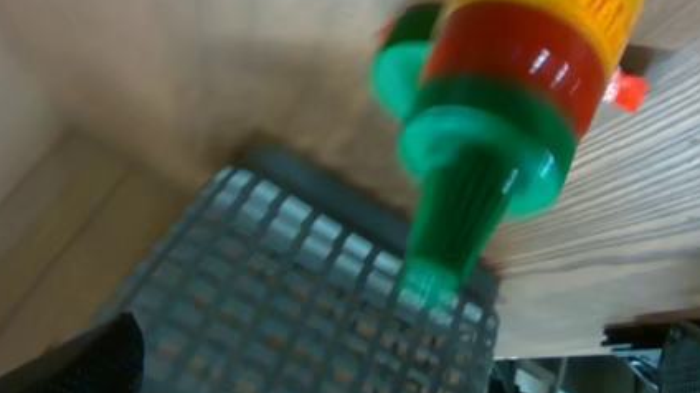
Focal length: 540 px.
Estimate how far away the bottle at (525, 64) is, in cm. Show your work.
Actual size ≈ 4.3 cm
Edge pixels: (438, 27), (601, 97)
Size in the image = √((601 - 438)² + (97 - 27)²) = 177 px
Distance = focal length · actual size / size in the image = 540 · 4.3 / 177 = 13.1 cm
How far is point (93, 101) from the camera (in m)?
0.680
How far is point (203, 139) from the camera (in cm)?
62.9
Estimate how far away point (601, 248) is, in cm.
44.7
